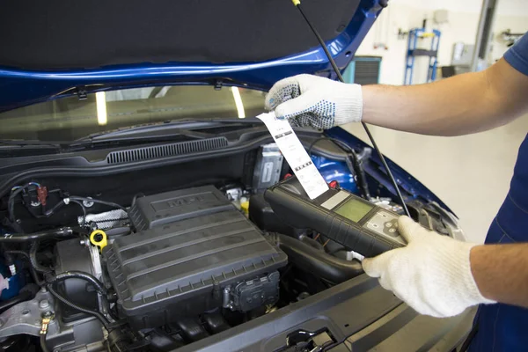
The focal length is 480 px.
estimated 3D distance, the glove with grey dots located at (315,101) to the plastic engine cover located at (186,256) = 36.3 centimetres.
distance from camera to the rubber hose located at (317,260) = 94.3 centimetres.
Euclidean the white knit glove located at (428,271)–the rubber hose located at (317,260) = 31.6 centimetres.
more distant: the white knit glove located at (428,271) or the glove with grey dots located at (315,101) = The glove with grey dots.
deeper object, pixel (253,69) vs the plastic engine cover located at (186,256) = Pixel (253,69).
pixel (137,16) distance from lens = 90.9 centimetres.
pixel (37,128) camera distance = 106.6 centimetres.
